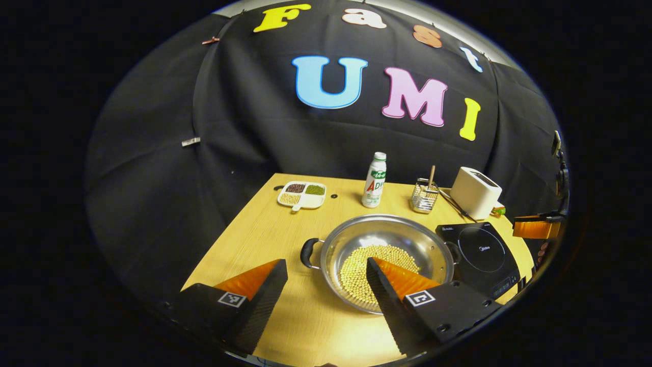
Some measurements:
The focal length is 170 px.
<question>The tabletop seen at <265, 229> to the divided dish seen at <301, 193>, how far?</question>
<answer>approx. 0.202 m</answer>
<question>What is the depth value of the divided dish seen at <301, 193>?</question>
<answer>approx. 0.562 m</answer>
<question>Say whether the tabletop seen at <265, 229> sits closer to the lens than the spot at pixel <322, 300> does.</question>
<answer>nope</answer>
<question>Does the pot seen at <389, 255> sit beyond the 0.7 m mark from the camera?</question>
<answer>nope</answer>
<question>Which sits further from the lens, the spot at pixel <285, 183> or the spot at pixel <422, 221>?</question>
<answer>the spot at pixel <285, 183></answer>
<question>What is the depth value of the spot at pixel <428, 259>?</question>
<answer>approx. 0.287 m</answer>
